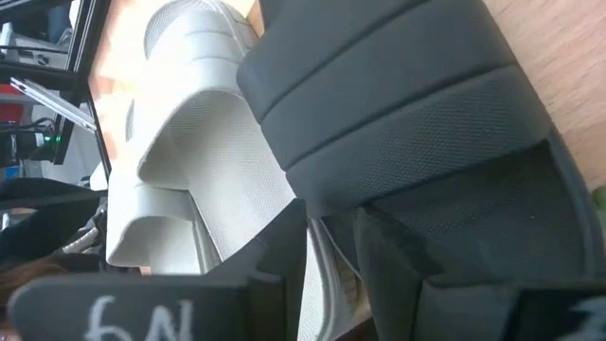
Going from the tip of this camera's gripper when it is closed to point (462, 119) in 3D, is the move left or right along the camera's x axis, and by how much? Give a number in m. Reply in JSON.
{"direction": "right", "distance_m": 0.035}

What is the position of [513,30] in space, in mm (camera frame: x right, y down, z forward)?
(75, -48, 107)

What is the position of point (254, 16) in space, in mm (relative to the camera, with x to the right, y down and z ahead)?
(-32, -102, 207)

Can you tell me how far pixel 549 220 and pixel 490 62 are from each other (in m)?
0.05

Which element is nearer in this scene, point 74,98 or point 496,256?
point 496,256

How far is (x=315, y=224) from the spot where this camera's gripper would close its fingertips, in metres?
0.03

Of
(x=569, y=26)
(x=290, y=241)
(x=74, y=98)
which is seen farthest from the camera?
(x=74, y=98)

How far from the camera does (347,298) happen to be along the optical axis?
14.2cm

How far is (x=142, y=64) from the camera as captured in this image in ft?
1.35

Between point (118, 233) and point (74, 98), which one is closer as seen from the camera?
point (118, 233)

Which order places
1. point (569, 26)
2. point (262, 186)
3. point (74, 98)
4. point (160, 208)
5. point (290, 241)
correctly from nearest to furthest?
point (290, 241), point (569, 26), point (262, 186), point (160, 208), point (74, 98)

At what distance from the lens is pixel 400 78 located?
0.09 meters

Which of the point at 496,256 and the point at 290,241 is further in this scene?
the point at 496,256

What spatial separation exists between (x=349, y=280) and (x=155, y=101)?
14.2 cm

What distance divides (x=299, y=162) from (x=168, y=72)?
105 millimetres

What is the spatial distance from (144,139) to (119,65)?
36.2 centimetres

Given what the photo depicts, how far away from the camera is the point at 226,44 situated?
0.568ft

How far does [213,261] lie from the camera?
208 millimetres

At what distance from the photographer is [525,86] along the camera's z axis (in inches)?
3.33

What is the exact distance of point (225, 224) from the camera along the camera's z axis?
0.19 metres

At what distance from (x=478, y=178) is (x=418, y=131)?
0.107 feet

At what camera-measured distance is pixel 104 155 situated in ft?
1.73

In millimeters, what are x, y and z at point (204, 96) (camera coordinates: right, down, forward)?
(-52, -39, 166)

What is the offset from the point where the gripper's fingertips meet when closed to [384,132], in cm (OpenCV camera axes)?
(1.6, -3.0, -1.3)

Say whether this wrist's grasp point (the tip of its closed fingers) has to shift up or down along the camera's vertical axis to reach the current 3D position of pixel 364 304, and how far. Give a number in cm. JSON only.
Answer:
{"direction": "down", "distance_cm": 4.8}

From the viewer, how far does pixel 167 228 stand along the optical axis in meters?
0.22

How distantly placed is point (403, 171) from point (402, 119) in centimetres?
1.6
